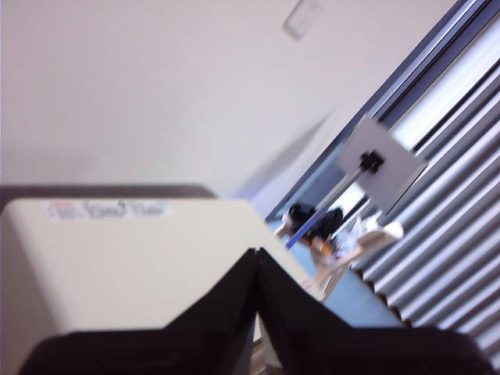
Question: What forward advance puts the fingertips level with the oven located at column 118, row 258?
Answer: ~20.1 centimetres

Question: Left or right: where is the oven located at column 118, row 258 relative to the jaws?
Answer: left

